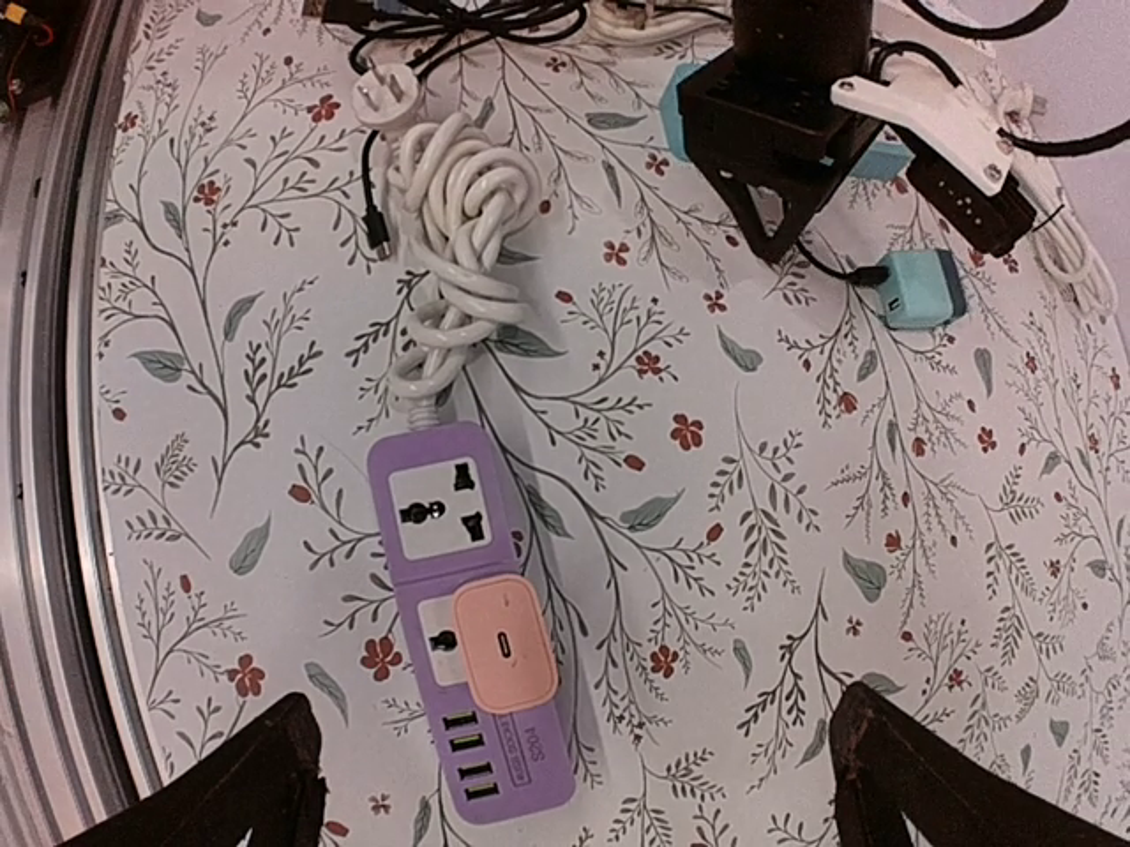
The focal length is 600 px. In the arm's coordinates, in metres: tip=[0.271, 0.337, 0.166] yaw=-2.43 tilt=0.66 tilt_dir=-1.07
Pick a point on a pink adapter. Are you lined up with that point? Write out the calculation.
Pink adapter: at (505, 644)
Spot straight below the gripper: (530, 650)
Offset right in the picture ≈ -0.007 m
Offset up in the picture ≈ 0.002 m
Picture right, in the arm's axes = (cos(yaw), sin(yaw)) = (cos(-2.43), sin(-2.43)) = (-0.757, -0.653)
Picture up, in the arm's axes = (-sin(yaw), cos(yaw)) = (0.653, -0.757)
Move = offset right × picture right + offset up × picture up = -0.007 × (-0.757, -0.653) + 0.002 × (0.653, -0.757) = (0.007, 0.003) m
Target = tip + move = (0.271, 0.337) + (0.007, 0.003) = (0.278, 0.340) m
Distance to move = √(0.007² + 0.003²) = 0.008 m
Lined up (within 0.02 m)? 0.008 < 0.02, so yes
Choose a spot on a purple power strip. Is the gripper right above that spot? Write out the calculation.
Purple power strip: at (449, 569)
Spot straight below the gripper: (530, 650)
Offset right in the picture ≈ -0.027 m
Offset up in the picture ≈ 0.024 m
Picture right, in the arm's axes = (cos(yaw), sin(yaw)) = (cos(-2.43), sin(-2.43)) = (-0.757, -0.653)
Picture up, in the arm's axes = (-sin(yaw), cos(yaw)) = (0.653, -0.757)
Move = offset right × picture right + offset up × picture up = -0.027 × (-0.757, -0.653) + 0.024 × (0.653, -0.757) = (0.036, -0.001) m
Target = tip + move = (0.271, 0.337) + (0.036, -0.001) = (0.307, 0.336) m
Distance to move = √(0.036² + (-0.001)²) = 0.036 m
Lined up (within 0.02 m)? 0.036 ≥ 0.02, so no
